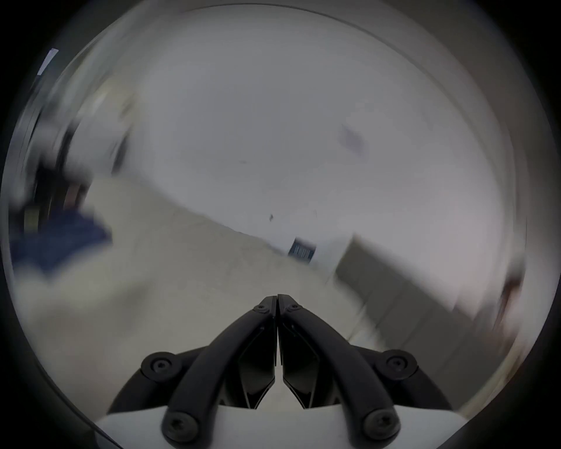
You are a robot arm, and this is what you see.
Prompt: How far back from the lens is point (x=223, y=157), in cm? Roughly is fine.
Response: 108 cm

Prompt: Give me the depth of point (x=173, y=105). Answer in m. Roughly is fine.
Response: 0.96 m

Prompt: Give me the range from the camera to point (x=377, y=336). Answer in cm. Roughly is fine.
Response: 42 cm

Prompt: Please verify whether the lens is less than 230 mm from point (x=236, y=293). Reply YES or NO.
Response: NO

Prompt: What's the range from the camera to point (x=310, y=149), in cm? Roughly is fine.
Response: 110 cm

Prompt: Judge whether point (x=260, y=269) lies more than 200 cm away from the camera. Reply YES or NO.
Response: NO

